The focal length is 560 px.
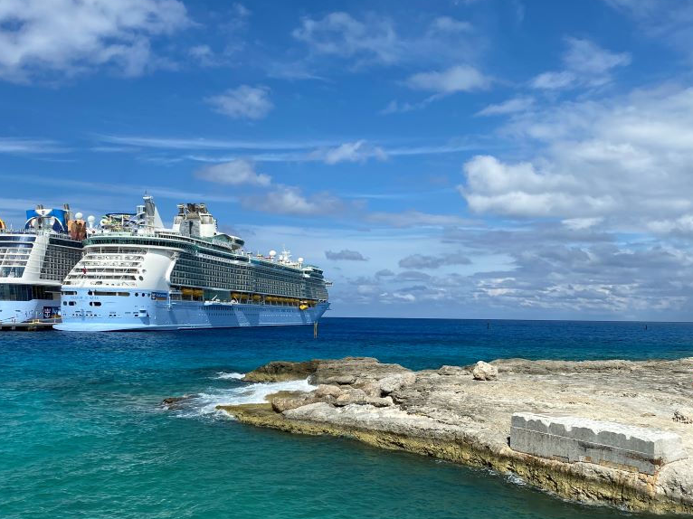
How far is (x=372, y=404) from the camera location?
23.7 meters

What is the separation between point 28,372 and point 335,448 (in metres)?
29.8

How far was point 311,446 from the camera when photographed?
2034 centimetres

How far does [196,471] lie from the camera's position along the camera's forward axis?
17.1 m

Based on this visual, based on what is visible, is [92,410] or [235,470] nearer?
[235,470]

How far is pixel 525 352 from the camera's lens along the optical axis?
7137 centimetres

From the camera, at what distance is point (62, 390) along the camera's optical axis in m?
32.3

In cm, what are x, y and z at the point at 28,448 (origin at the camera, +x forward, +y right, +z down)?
(1941, -1139, 679)

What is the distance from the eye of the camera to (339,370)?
3612 cm

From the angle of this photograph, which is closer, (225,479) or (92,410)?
(225,479)

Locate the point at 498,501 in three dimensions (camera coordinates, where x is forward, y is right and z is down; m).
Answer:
(14.68, 4.06, 6.48)

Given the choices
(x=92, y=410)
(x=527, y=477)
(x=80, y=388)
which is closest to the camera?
(x=527, y=477)

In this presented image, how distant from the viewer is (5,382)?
3453cm

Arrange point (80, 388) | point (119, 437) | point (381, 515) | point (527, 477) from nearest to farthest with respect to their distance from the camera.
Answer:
point (381, 515) → point (527, 477) → point (119, 437) → point (80, 388)

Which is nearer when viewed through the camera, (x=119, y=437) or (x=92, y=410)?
(x=119, y=437)

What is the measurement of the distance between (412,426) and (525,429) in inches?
180

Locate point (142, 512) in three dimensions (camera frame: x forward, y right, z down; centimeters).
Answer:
(1373, -518, 644)

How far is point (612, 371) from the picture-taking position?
3837 centimetres

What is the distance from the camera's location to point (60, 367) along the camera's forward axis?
4332cm

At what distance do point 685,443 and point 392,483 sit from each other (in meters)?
8.58

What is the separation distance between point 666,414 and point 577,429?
6.77m

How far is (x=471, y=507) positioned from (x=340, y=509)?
3405mm

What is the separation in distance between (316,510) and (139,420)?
1331cm
